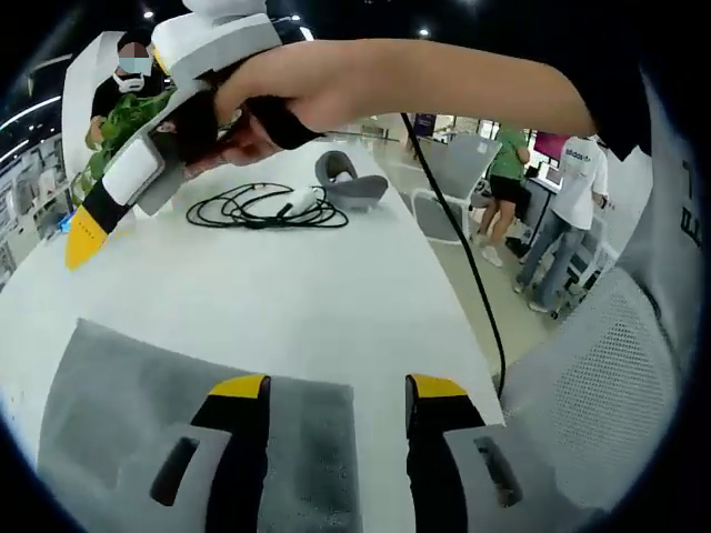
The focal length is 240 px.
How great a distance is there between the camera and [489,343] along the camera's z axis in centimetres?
124.5

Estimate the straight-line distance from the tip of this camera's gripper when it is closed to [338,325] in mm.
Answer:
107

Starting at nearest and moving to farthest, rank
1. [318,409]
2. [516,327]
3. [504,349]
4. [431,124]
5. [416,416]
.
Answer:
[416,416], [318,409], [504,349], [516,327], [431,124]

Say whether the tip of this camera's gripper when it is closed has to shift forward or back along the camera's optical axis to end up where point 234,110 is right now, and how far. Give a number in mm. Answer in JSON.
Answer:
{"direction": "back", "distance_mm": 29}

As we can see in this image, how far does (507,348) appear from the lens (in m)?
1.200

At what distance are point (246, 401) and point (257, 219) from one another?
0.345 m

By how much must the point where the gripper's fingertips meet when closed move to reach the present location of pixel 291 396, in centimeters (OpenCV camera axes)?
(-4.1, 4.9, 3.9)

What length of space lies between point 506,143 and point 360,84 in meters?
2.212

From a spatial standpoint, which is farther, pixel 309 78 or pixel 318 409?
pixel 318 409

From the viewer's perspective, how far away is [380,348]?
8.42 inches

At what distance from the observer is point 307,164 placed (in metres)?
0.753

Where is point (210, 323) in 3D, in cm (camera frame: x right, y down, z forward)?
(-13.8, 5.3, 20.7)

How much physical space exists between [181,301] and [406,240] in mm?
347

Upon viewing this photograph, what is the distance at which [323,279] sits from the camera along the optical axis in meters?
0.285

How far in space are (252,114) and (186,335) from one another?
204 mm

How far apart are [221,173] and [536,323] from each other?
7.078 ft

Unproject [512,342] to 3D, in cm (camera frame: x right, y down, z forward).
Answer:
(111.5, 47.9, 123.8)

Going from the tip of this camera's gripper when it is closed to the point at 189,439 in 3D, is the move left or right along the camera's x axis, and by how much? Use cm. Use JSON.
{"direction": "left", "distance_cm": 4.8}

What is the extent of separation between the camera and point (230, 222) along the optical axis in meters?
0.361

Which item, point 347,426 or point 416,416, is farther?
point 347,426

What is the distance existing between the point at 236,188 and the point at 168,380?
0.477m

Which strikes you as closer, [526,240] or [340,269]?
[340,269]

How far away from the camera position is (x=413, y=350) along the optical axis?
21.5 cm

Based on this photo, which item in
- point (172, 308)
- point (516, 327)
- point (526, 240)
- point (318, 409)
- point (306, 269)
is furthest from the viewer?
point (526, 240)

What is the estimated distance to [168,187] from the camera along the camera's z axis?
95 millimetres

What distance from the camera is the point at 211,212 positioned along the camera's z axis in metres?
0.404

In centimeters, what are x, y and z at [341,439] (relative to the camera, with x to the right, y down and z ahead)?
(-0.4, 12.3, 14.0)
